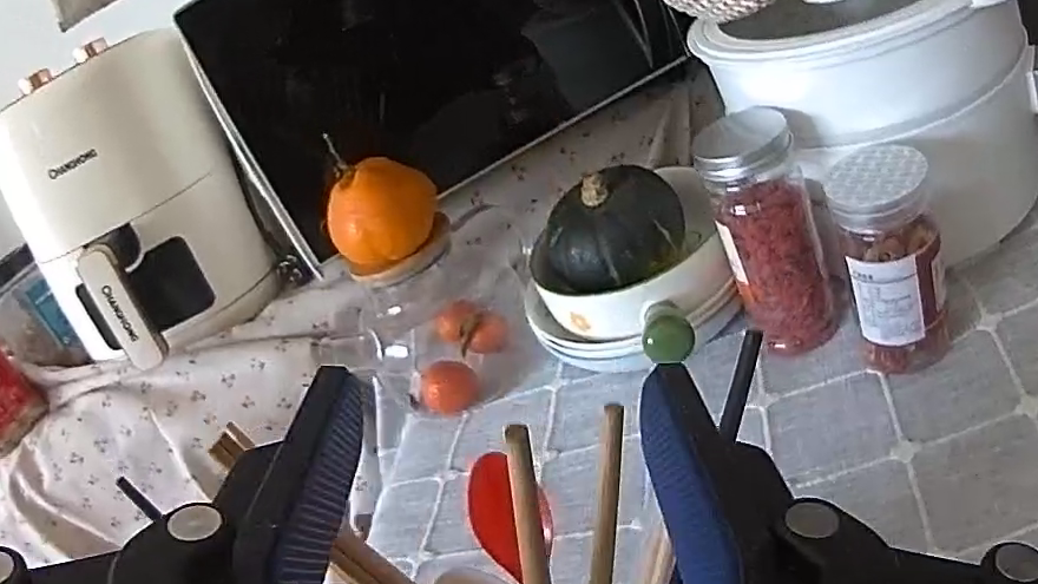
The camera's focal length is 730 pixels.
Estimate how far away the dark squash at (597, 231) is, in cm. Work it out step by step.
Physical size ≈ 9.9 cm
Opposite edges: (541, 244), (682, 213)
Size in the image = sqrt((682 - 541)^2 + (244 - 213)^2) = 144 px
Distance from the camera = focal length * physical size / size in the image = 730 * 9.9 / 144 = 50.2 cm
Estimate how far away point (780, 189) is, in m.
0.381
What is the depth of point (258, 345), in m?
0.608
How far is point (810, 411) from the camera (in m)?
0.376
